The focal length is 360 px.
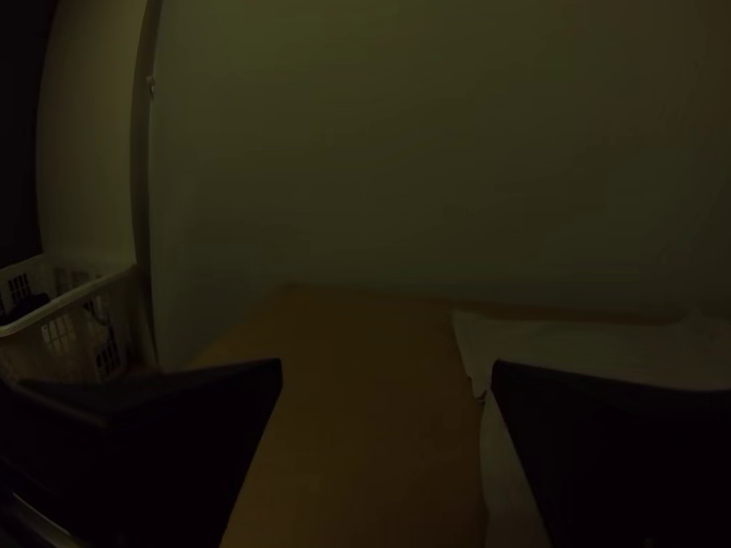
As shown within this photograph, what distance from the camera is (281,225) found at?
1.999ft

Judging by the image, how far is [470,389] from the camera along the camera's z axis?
1.038 ft

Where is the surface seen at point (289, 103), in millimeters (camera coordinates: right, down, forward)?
(-132, -289, 546)

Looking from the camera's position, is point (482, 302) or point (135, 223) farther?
point (135, 223)

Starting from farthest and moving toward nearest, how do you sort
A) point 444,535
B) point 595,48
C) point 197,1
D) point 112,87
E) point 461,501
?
point 112,87 → point 197,1 → point 595,48 → point 461,501 → point 444,535

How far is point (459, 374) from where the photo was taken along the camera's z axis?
34.3 cm

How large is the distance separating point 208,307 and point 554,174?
2.296 ft

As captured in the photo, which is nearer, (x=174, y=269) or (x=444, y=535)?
(x=444, y=535)

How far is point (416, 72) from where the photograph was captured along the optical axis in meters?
0.496

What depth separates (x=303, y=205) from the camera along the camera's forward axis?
1.944ft

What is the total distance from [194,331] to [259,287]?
22.3 cm

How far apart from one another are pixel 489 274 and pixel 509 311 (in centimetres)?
9.3

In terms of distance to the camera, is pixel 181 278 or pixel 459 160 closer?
pixel 459 160

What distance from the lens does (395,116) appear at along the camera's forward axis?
52.4 centimetres

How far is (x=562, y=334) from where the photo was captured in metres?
0.419

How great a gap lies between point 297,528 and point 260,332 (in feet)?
0.900

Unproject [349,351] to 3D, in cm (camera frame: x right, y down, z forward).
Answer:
(-1.9, 8.6, 38.6)

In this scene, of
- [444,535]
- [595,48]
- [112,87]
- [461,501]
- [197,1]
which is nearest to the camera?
[444,535]

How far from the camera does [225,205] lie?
2.043ft

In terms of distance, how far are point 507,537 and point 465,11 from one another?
0.662 meters

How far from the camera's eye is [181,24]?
1.761ft

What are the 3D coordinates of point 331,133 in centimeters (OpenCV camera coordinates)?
(-5.7, -22.9, 54.9)

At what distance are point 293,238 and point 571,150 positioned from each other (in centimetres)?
49.5
